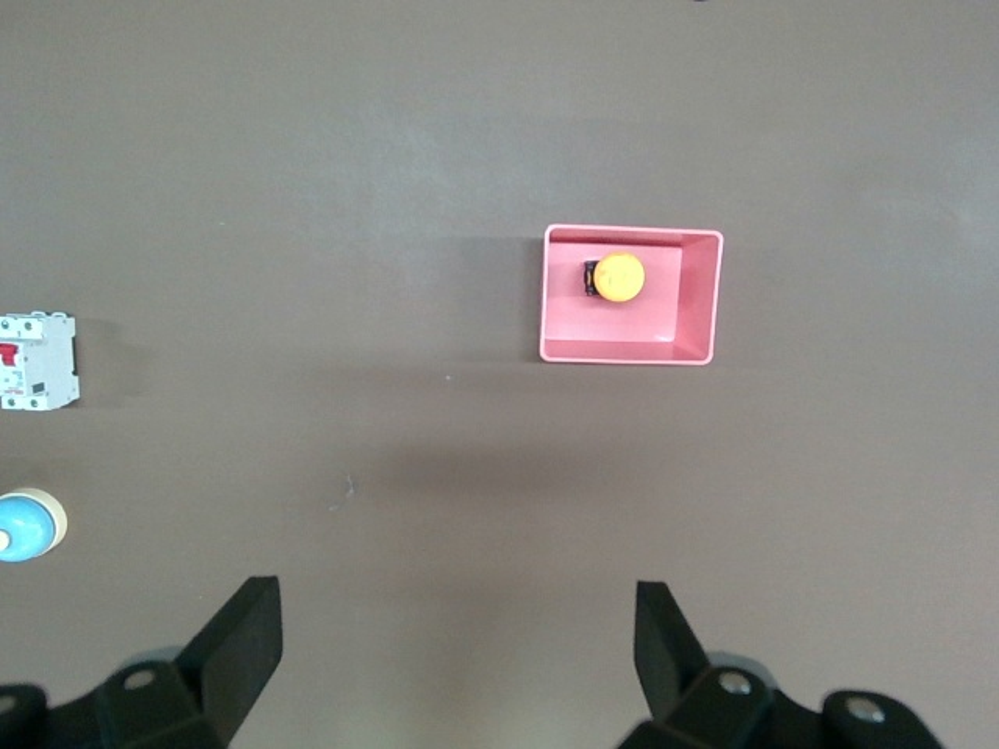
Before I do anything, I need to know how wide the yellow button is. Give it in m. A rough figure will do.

0.04m

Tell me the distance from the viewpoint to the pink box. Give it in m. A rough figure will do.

0.56m

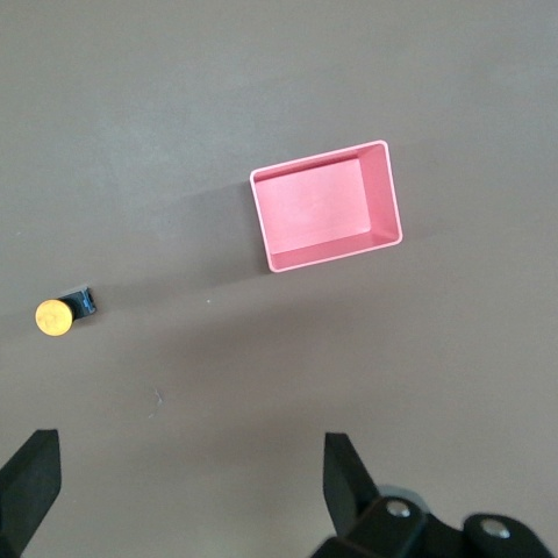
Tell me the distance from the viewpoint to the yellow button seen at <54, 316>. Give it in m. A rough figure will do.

0.47m

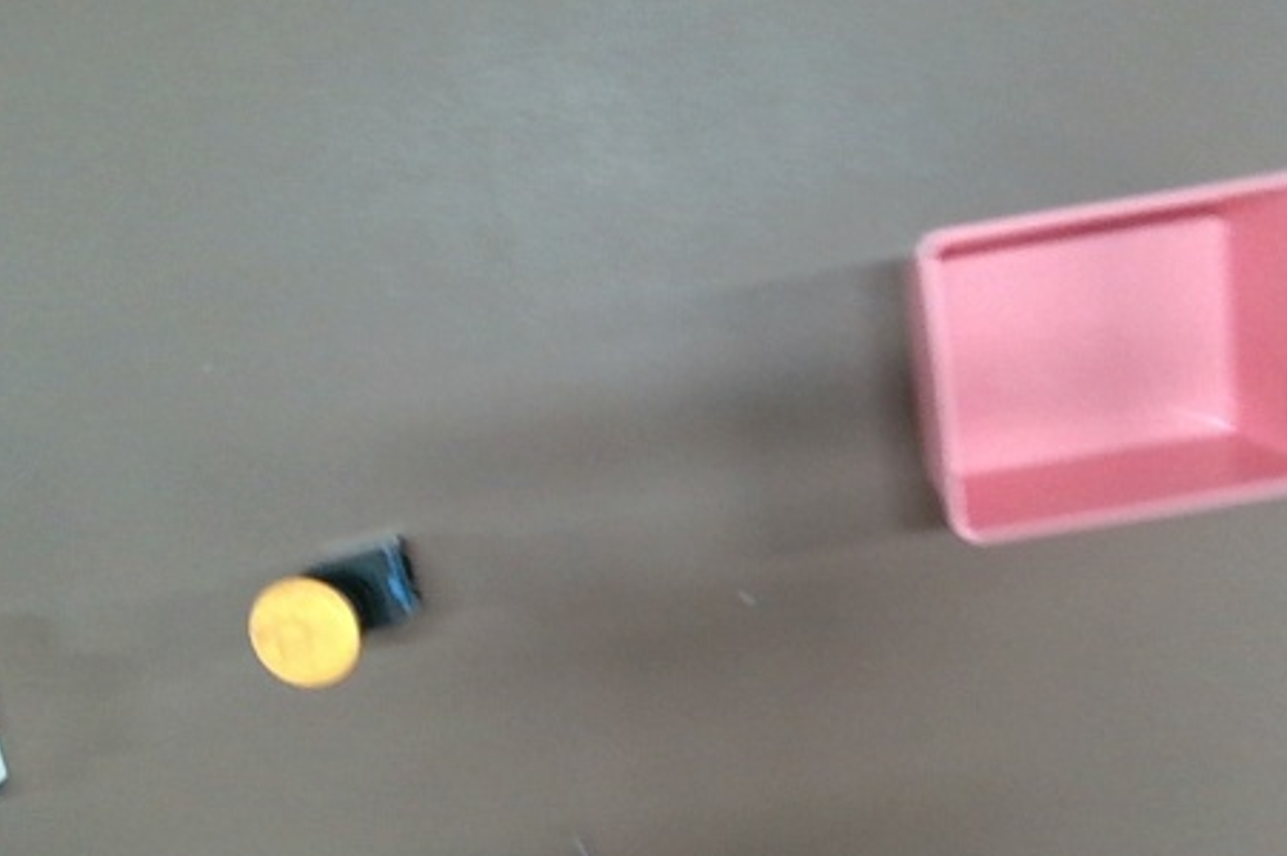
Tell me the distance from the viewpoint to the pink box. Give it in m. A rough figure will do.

0.45m

